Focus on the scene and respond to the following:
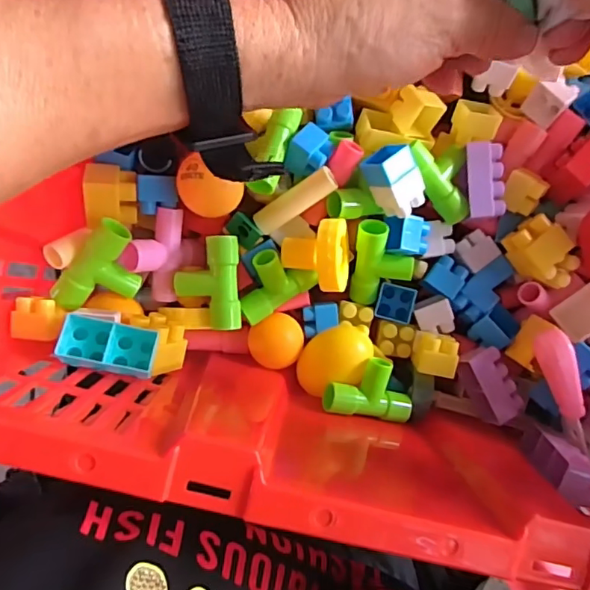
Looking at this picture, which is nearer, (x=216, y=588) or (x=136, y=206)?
(x=216, y=588)

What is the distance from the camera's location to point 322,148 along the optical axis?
32.8 cm

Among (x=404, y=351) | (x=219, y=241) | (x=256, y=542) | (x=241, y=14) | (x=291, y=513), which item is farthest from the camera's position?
(x=404, y=351)

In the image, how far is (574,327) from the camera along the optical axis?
1.120 ft

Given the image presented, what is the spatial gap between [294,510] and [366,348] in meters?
0.14

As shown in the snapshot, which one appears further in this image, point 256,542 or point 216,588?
point 256,542

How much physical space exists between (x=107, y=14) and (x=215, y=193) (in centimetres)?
14.1

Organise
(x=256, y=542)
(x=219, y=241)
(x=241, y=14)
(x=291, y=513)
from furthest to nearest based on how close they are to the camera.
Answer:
(x=219, y=241)
(x=256, y=542)
(x=291, y=513)
(x=241, y=14)

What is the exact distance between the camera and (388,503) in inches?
12.86

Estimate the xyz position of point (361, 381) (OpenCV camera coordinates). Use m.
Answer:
(0.043, 0.056, 0.332)

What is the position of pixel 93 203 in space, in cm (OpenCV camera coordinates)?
(-11.4, -5.1, 30.6)

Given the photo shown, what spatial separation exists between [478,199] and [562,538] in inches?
7.86

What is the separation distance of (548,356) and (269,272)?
175mm

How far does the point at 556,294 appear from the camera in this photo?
341 millimetres

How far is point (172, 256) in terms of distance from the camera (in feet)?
1.08

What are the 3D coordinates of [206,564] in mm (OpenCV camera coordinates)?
(-41, 126, 238)

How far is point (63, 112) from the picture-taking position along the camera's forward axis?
18.3 centimetres

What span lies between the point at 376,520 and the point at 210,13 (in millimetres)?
205

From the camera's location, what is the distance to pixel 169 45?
18.5 centimetres

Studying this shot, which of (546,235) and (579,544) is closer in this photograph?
(579,544)

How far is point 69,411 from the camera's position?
0.23 m

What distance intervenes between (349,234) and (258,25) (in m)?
0.16

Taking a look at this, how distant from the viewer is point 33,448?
21.0cm
